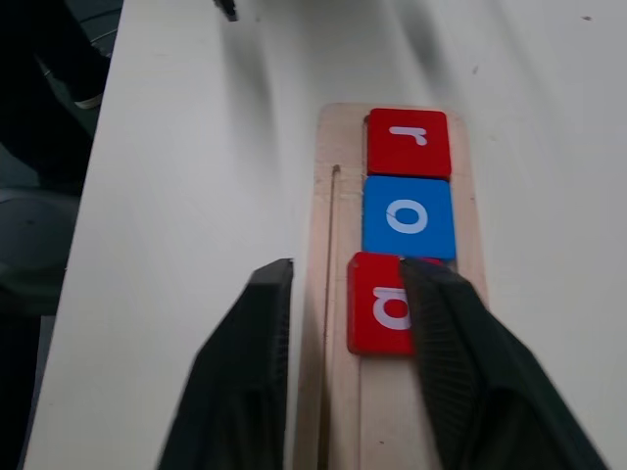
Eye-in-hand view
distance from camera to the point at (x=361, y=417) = 10.2 centimetres
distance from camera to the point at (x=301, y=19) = 17.0 centimetres
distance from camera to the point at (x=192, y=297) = 12.2 centimetres
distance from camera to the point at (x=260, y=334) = 6.8 centimetres
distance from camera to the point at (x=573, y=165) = 14.0 centimetres
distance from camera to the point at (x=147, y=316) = 12.0 centimetres
